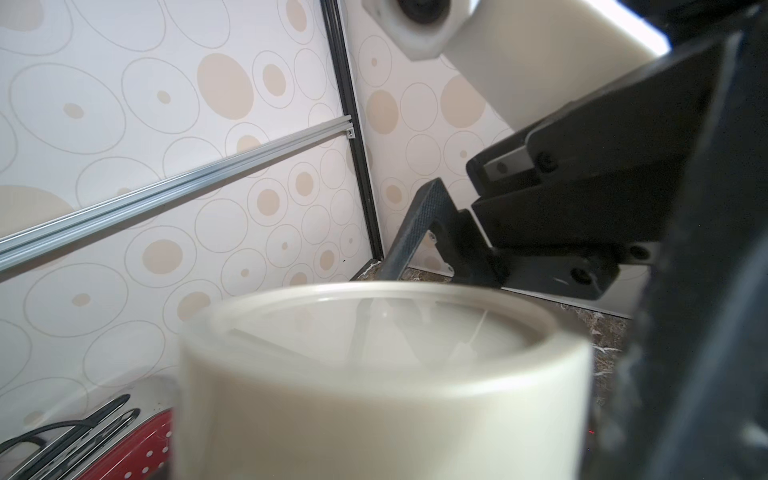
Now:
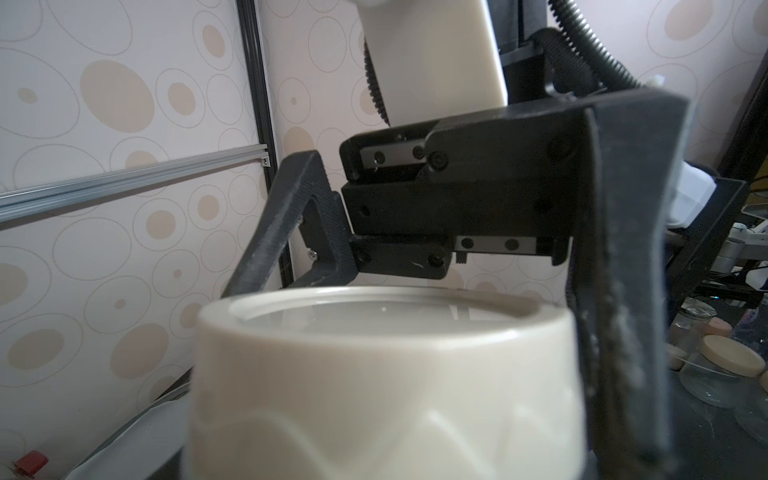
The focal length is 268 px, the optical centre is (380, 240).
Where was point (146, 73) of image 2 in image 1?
[244, 60]
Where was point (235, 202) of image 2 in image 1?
[326, 177]
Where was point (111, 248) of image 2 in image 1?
[234, 224]
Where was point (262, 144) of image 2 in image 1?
[346, 115]
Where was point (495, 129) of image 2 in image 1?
moved
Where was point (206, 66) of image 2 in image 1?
[292, 43]
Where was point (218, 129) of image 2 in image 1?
[307, 105]
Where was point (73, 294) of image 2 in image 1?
[212, 263]
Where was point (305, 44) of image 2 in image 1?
out of view
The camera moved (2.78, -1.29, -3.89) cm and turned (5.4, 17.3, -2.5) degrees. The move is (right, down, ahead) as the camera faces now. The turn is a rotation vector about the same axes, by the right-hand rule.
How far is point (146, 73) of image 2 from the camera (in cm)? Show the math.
Same point in image 1: (244, 60)
Lens distortion: small, but non-square pixels can throw off triangulation
Estimated depth ≈ 50.6 cm
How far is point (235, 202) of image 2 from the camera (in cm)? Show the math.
Same point in image 1: (326, 177)
Lens distortion: small
Corrected for the turn = (326, 177) rotated by (-5.4, -17.3, 2.5) degrees = (238, 193)
Parallax in y = 193 - 202 = -9 px, too small to triangulate
Estimated depth ≈ 73.2 cm
